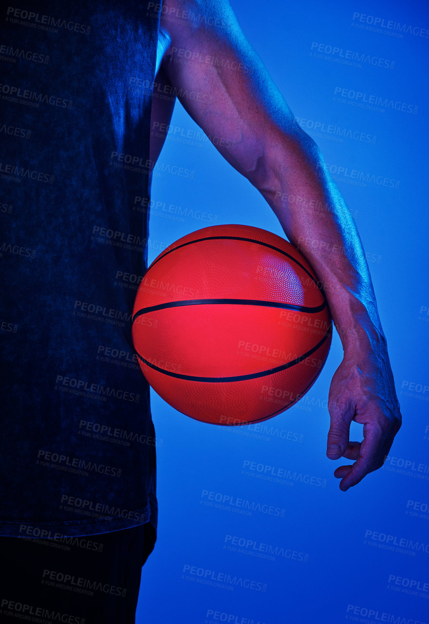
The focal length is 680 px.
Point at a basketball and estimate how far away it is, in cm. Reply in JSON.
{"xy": [232, 325], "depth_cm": 80.2}
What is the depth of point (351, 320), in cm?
82.2
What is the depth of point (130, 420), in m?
0.815
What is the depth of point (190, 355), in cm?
81.4
